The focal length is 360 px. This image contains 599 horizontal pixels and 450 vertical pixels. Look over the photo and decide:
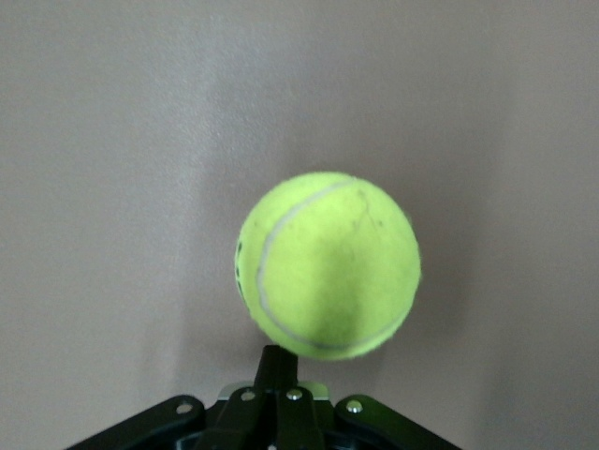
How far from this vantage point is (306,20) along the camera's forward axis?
150mm

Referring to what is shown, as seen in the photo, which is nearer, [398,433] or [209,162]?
[398,433]

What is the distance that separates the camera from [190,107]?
151 millimetres

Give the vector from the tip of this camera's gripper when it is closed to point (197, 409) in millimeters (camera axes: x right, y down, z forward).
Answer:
(-21, -8, -55)

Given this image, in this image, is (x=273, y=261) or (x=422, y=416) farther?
(x=422, y=416)

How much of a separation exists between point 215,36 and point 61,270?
11.9cm

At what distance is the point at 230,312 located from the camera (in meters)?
0.161

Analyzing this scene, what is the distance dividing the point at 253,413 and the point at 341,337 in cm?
3.5

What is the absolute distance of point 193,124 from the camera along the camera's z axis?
15.2 cm

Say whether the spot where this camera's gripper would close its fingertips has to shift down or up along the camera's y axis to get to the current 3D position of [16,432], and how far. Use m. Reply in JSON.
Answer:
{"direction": "down", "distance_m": 0.028}

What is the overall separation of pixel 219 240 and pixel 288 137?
0.175 feet

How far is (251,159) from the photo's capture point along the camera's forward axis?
0.507 ft

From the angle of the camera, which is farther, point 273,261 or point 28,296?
point 28,296

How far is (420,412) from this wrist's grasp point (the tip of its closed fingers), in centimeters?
7.1

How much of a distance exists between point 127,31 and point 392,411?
17.0 cm

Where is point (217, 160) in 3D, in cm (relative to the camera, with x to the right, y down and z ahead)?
(-3.6, -2.9, 15.4)

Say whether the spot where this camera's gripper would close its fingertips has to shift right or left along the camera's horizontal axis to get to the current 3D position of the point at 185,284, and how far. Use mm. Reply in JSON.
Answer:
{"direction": "left", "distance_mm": 41}

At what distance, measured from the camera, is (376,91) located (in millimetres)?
155

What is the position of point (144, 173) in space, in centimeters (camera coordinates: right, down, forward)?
(-6.7, -2.3, 15.3)

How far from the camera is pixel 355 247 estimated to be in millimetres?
103

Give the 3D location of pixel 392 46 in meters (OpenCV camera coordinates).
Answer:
(0.038, -0.077, 0.153)

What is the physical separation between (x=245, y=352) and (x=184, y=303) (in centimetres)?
3.5

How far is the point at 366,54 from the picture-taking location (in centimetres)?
15.3

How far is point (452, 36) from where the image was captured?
0.154 meters

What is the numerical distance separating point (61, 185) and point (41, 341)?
69mm
